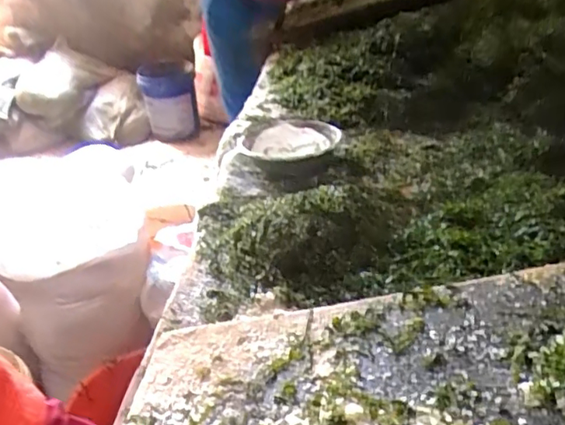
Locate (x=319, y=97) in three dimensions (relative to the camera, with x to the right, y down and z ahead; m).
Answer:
(0.090, -0.282, 1.387)

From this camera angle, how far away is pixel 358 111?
1.249m

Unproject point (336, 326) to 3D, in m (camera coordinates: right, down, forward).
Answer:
(0.056, 0.118, 0.580)

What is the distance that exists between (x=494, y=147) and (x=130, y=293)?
88.2 centimetres

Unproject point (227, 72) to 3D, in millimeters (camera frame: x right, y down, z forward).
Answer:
(-194, -491, 1992)

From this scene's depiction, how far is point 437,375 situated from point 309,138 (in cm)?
75.0

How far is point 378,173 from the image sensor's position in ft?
3.445

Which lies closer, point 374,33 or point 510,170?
point 510,170

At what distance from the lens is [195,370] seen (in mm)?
587

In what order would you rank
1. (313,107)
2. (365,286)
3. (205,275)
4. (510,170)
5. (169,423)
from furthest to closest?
(313,107)
(510,170)
(205,275)
(365,286)
(169,423)

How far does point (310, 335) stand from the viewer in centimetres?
58.3

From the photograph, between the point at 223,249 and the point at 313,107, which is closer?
the point at 223,249

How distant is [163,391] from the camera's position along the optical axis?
0.572m

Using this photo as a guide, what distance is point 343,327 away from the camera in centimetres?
57.7

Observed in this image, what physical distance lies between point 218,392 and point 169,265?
3.116 ft

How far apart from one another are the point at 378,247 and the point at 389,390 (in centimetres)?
35.5

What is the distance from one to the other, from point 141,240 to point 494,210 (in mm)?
931

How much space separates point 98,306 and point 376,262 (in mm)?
837

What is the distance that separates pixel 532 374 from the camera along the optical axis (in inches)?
17.82

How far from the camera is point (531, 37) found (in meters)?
1.285

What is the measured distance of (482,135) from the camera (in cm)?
112.8

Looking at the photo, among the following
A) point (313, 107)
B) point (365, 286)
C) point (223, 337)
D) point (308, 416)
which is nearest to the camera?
point (308, 416)

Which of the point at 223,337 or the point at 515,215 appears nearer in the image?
the point at 223,337
